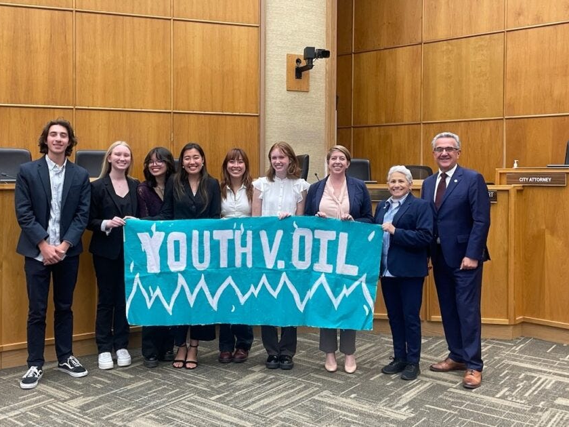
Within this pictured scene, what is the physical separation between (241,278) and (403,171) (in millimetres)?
1124

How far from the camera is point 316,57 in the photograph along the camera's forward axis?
624 cm

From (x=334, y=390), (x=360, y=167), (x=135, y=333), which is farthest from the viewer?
(x=360, y=167)

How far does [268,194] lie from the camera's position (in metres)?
3.49

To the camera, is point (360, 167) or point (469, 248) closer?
point (469, 248)

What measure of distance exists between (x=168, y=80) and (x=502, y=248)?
370 cm

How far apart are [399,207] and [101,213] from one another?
5.62 ft

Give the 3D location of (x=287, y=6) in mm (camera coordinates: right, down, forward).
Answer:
(32, -2254, 6376)

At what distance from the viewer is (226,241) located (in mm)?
3432

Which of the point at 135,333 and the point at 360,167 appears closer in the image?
the point at 135,333

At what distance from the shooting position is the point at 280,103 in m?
6.42

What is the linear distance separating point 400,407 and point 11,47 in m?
4.80

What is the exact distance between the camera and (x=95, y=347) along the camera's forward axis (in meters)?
3.77

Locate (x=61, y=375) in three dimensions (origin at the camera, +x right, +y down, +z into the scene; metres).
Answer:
(-1.27, 0.92, 3.29)

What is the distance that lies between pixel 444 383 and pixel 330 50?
4.32 metres

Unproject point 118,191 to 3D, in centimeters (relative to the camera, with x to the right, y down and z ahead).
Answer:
(-98, -13, 342)

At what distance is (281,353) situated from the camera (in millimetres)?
3494

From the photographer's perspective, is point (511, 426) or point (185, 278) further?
point (185, 278)

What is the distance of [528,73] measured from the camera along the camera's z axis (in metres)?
7.07

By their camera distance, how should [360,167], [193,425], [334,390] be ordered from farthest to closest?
[360,167] > [334,390] > [193,425]

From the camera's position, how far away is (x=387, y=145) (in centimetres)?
850

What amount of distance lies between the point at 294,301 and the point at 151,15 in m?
3.86

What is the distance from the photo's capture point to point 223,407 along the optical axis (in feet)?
9.26
